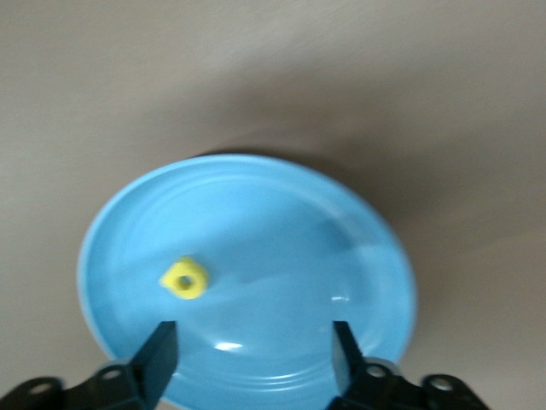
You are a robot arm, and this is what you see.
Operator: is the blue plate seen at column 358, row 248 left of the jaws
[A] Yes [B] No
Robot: B
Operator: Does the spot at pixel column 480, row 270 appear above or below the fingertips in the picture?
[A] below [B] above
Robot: B
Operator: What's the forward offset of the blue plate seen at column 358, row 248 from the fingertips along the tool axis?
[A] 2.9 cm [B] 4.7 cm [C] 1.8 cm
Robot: A
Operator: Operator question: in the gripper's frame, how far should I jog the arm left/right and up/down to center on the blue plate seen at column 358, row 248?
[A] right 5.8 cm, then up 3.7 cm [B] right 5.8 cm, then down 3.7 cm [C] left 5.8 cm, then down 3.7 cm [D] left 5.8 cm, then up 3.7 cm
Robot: A
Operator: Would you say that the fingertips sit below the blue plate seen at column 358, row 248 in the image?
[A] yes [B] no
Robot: A
